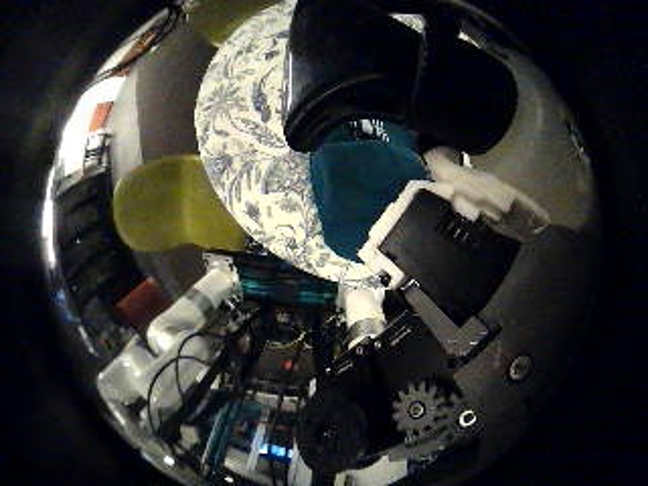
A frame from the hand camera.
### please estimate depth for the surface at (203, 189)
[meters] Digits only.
0.647

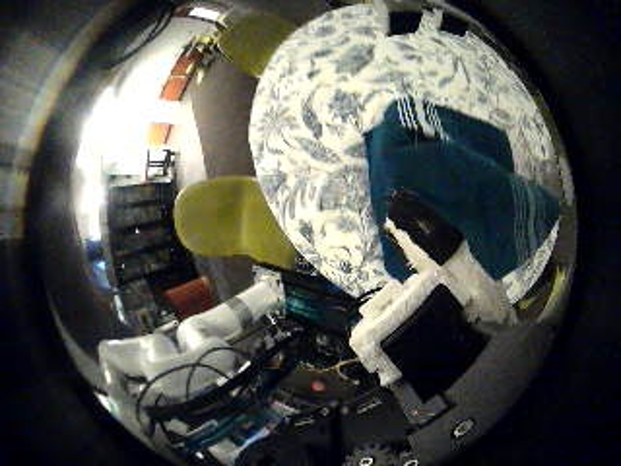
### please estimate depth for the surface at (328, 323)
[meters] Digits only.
0.400

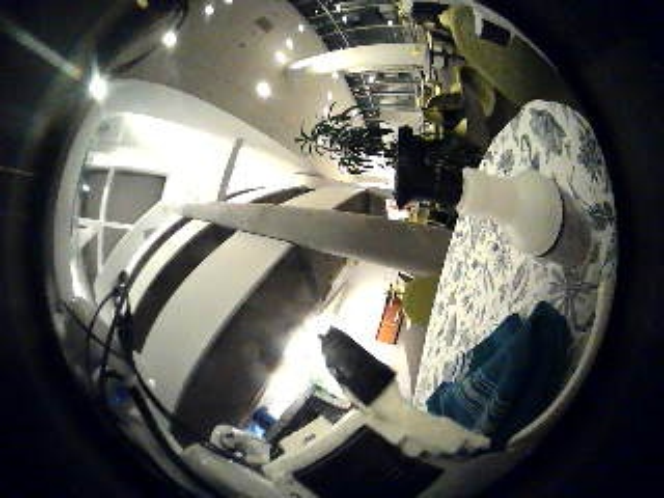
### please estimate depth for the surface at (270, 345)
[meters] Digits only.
2.040

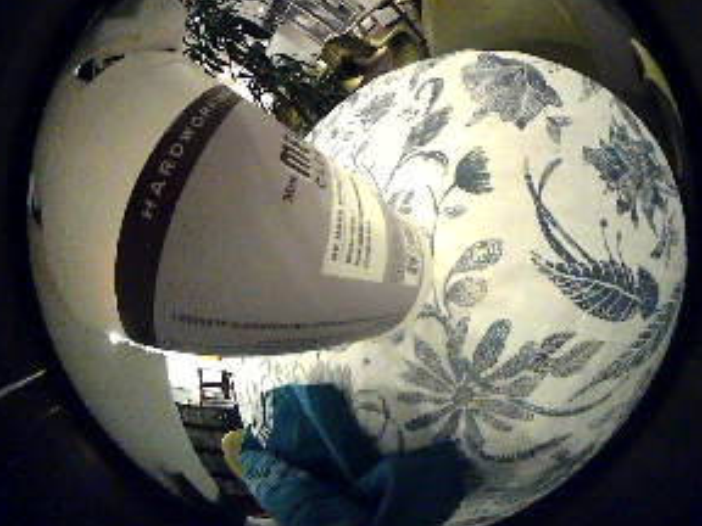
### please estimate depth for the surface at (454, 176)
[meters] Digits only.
0.119

